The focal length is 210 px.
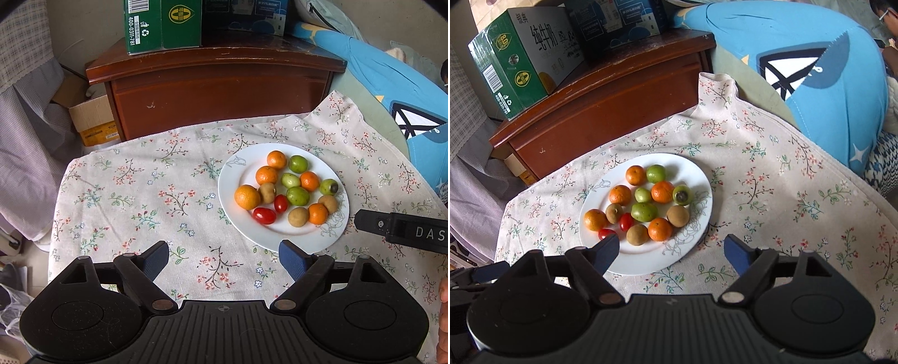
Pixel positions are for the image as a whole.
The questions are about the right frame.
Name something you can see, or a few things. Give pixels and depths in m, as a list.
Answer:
- blue cushion (828, 69): 0.121 m
- white plate (645, 263): 0.236 m

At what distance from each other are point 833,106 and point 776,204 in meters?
0.147

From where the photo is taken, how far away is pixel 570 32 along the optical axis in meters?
0.403

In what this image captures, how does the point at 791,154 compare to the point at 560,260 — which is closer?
the point at 560,260

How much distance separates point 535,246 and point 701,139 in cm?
36.8

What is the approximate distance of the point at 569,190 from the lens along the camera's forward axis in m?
0.379

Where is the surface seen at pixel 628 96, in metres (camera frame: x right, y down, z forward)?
(-0.079, -0.173, 0.362)

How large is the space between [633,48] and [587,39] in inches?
8.65

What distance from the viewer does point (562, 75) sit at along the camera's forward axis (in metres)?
0.354

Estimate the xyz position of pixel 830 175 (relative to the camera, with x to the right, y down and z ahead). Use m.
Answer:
(0.171, -0.013, 0.174)

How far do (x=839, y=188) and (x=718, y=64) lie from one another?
0.987 feet

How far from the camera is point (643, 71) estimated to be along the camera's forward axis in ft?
1.092

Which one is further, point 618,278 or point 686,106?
point 686,106

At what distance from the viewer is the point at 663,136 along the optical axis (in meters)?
0.405

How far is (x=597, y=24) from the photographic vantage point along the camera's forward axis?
16.14 inches

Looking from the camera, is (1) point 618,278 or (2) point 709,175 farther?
(2) point 709,175

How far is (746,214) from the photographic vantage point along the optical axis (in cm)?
25.0

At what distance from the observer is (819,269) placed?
67 millimetres
